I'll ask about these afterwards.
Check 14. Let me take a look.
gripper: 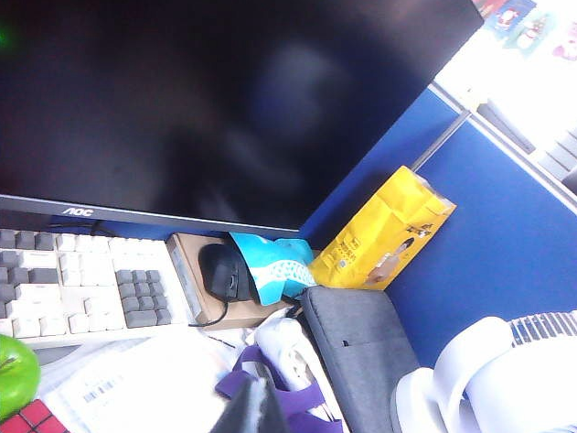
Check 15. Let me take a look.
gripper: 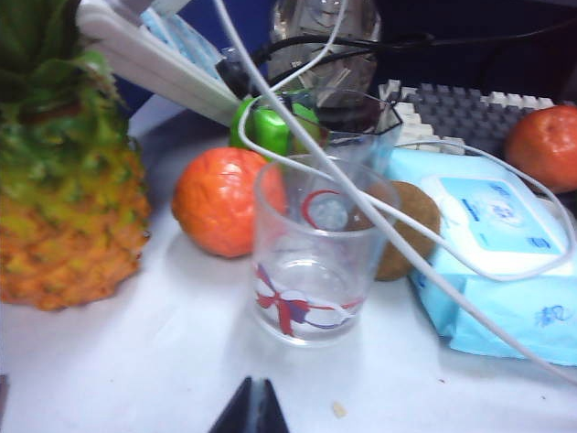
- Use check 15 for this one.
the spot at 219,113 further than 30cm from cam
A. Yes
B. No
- A
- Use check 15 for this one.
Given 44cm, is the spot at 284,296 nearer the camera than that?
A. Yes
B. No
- A
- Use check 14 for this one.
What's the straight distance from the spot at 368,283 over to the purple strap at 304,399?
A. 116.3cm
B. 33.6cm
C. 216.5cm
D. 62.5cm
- B
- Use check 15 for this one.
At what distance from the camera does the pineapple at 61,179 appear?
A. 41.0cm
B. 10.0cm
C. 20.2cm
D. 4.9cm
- C
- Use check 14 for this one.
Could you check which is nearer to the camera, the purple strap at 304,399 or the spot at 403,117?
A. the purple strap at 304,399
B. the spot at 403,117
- A
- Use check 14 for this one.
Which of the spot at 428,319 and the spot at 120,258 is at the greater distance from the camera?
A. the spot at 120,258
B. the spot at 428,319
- B
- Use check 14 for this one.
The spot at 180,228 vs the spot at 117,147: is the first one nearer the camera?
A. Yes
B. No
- B
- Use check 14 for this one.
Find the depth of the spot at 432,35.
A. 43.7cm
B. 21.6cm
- A
